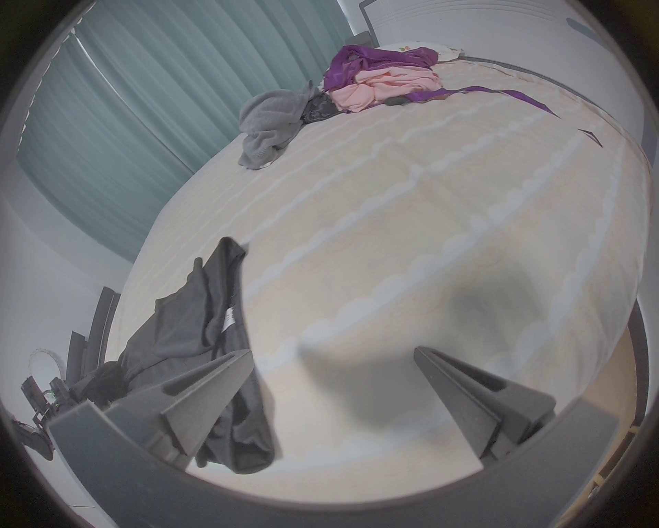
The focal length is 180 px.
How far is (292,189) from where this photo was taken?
225 mm

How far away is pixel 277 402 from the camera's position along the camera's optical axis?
103mm

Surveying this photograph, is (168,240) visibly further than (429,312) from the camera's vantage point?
Yes

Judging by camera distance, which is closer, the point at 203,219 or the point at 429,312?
the point at 429,312

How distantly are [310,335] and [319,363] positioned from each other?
0.81 inches

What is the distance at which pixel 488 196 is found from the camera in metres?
0.108

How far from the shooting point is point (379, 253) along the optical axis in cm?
12.8

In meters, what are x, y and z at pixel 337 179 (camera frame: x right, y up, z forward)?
(0.009, 0.098, 0.194)

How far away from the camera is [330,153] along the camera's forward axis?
23.5 cm

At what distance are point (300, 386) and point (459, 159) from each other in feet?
0.787

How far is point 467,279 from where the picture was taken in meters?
0.092

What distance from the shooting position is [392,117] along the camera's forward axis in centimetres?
22.8

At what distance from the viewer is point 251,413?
99mm

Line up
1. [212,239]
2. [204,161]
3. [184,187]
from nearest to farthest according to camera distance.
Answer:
1. [212,239]
2. [184,187]
3. [204,161]

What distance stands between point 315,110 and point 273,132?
0.459ft

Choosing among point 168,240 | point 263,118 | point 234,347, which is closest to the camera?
point 234,347

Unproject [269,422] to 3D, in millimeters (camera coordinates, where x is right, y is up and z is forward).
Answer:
(-43, -113, 97)

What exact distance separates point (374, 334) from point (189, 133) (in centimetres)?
176.0

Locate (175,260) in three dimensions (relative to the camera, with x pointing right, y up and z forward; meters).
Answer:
(-0.333, 0.008, 0.311)

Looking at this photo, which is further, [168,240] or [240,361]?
[168,240]

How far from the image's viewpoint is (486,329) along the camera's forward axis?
7.5cm

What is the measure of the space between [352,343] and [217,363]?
0.076 metres

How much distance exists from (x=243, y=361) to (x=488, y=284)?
14.5 cm
